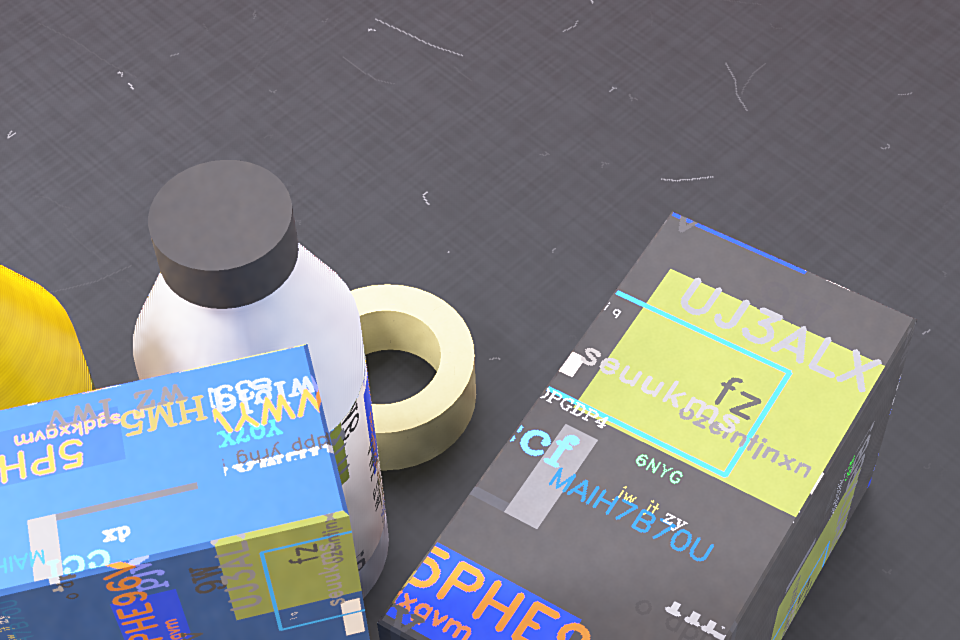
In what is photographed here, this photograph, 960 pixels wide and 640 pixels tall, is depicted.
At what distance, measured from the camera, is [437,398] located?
488 millimetres

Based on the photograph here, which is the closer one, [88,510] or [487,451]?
[88,510]

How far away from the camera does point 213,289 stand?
0.37 meters

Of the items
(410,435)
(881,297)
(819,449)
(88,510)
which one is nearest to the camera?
(88,510)

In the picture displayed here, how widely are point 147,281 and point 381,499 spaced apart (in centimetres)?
12.2

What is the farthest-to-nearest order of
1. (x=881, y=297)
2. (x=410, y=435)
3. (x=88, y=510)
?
1. (x=881, y=297)
2. (x=410, y=435)
3. (x=88, y=510)

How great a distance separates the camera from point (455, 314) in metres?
0.50

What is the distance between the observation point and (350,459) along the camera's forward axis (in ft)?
1.39

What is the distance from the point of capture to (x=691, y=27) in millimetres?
597

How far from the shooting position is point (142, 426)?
0.30 m

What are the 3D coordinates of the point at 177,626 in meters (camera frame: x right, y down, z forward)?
(-0.052, 0.053, 0.309)

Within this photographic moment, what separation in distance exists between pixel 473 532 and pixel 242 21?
0.875 feet

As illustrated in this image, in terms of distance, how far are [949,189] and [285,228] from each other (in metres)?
0.26

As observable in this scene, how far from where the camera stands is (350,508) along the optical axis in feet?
1.43

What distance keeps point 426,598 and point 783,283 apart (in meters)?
0.12

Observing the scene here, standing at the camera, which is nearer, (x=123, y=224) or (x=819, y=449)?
(x=819, y=449)

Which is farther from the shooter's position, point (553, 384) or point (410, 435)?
point (410, 435)

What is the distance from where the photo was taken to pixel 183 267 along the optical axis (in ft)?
1.20

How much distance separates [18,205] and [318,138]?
0.314 ft

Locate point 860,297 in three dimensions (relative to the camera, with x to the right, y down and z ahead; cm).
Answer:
(9.2, -0.5, 43.2)

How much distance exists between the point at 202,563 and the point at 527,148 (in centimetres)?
29.4

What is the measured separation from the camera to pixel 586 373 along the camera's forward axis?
0.42 m

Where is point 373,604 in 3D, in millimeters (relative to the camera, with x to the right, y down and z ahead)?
(-28, 75, 472)
